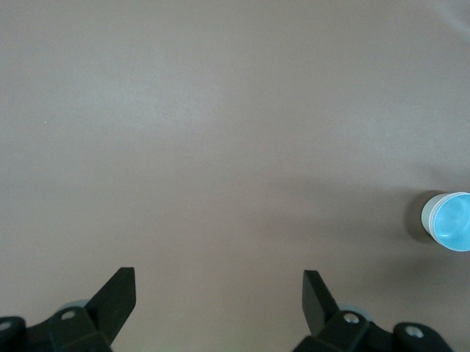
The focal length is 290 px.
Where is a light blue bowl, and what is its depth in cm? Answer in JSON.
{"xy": [446, 213], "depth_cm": 58.4}
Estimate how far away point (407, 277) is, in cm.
63.3
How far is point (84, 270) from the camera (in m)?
0.642
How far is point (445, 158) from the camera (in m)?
0.602
